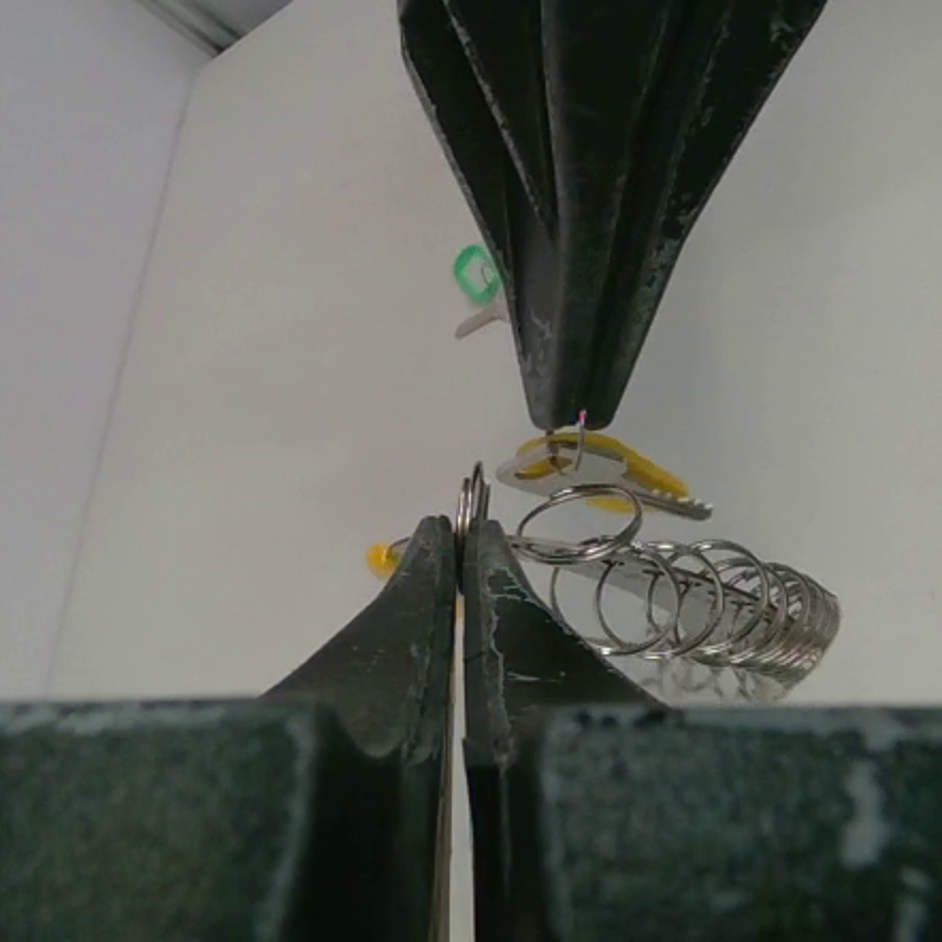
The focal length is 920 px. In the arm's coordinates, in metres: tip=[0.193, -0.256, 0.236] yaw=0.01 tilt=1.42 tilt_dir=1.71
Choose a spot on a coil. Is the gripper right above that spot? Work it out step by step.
Coil: pixel (734, 612)
Going straight down, the gripper lands at: (902, 731)
Error right in the picture ≈ 0.022 m, after correcting for the viewing angle (in raw pixels, the point is left of the landing spot)
Error up in the picture ≈ -0.003 m
Picture right, in the arm's axes = (cos(yaw), sin(yaw)) = (cos(0.01), sin(0.01)) = (1.000, 0.010)
Picture up, in the arm's axes = (-sin(yaw), cos(yaw)) = (-0.010, 1.000)
Move = error right · picture right + error up · picture up = 0.022 · (1.000, 0.010) + (-0.003) · (-0.010, 1.000) = (0.022, -0.003) m
Goal = tip + move = (0.193, -0.256) + (0.022, -0.003) = (0.215, -0.259) m
Distance to move = √(0.022² + (-0.003)²) = 0.022 m
Lined up (within 0.02 m)? 0.022 ≥ 0.02, so no
